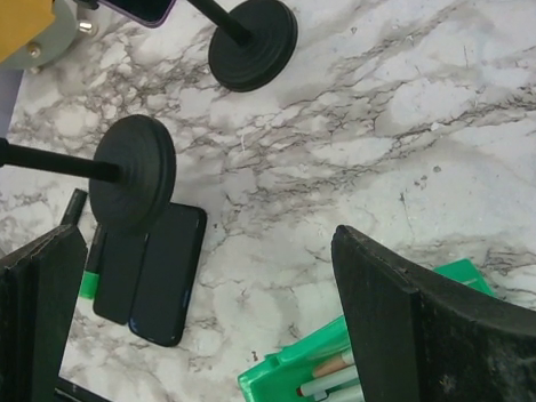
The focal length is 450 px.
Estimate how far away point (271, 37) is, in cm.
48.2
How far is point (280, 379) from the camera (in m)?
0.338
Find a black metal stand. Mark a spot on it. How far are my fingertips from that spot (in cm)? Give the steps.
Where the fingertips would meet: pixel (205, 235), depth ≈ 14.9 cm
Black metal stand: pixel (256, 37), depth ≈ 49.3 cm
Forward = object depth - fingertip depth = 49.3 - 14.9 = 34.4 cm
Right of the fingertips ≈ 4.3 cm
Down from the fingertips ≈ -17.4 cm
Distance = sqrt(forward^2 + right^2 + down^2) = sqrt(34.4^2 + 4.3^2 + (-17.4)^2) = 38.8 cm
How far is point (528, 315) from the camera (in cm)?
7.4
